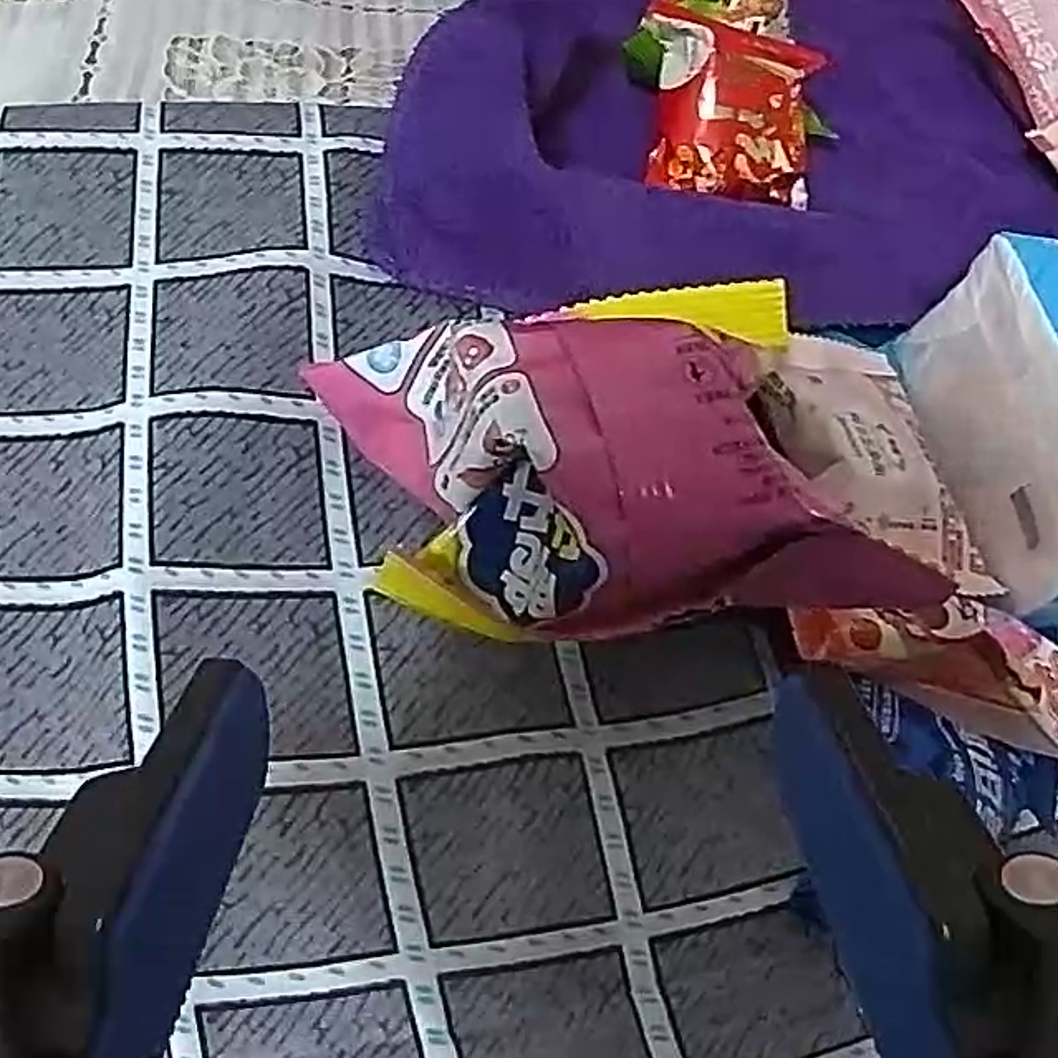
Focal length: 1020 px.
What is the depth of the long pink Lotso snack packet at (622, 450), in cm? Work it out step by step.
Real size ≈ 5.2 cm
Edge pixels: (609, 318), (640, 627)
Apparent size = √((640 - 609)² + (627 - 318)²) = 311 px
Depth = focal length × real size / apparent size = 1020 × 5.2 / 311 = 17.1 cm
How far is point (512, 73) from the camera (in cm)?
24.1
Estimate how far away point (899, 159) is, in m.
0.317
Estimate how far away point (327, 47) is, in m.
0.296
